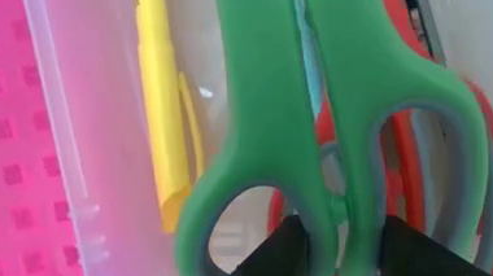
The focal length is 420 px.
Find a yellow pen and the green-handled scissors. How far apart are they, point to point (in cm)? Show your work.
Yellow pen: pixel (164, 79), depth: about 13.6 cm
Green-handled scissors: pixel (383, 80), depth: about 7.7 cm
Difference across the image: about 6.2 cm
Depth difference = 13.6 - 7.7 = 5.9 cm
Total distance = sqrt(difference across the image^2 + depth difference^2) = sqrt(6.2^2 + 5.9^2) = 8.6 cm
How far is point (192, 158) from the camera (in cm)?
14.0
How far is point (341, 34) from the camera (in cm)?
7.2
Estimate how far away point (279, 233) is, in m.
0.09
